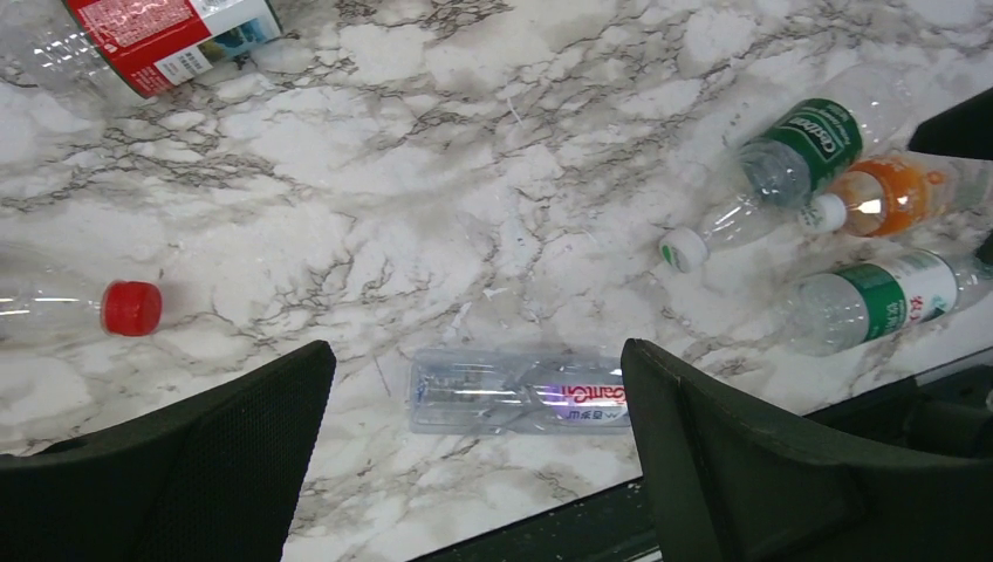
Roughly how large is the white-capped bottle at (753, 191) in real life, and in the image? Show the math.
Physical size ~ 22.9 cm
Endpoints: (667, 262), (900, 73)
Size in pixels = sqrt((900 - 667)**2 + (262 - 73)**2) = 300 px
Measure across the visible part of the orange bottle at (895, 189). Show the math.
Physical size ~ 6.0 cm
Endpoints: (889, 155), (904, 230)
Size in pixels = sqrt((904 - 889)**2 + (230 - 155)**2) = 76 px
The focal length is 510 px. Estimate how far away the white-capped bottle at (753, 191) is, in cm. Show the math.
Depth = focal length * physical size / size in pixels = 510 * 22.9 / 300 = 38.9 cm
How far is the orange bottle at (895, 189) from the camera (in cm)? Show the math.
Depth = focal length * physical size / size in pixels = 510 * 6.0 / 76 = 40.3 cm
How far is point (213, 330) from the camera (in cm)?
33.4
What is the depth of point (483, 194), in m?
0.372
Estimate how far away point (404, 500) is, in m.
0.367
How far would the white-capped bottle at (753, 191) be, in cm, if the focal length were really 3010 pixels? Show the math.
Depth = focal length * physical size / size in pixels = 3010 * 22.9 / 300 = 229.8 cm
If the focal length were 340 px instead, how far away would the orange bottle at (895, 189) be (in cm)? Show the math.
Depth = focal length * physical size / size in pixels = 340 * 6.0 / 76 = 26.8 cm
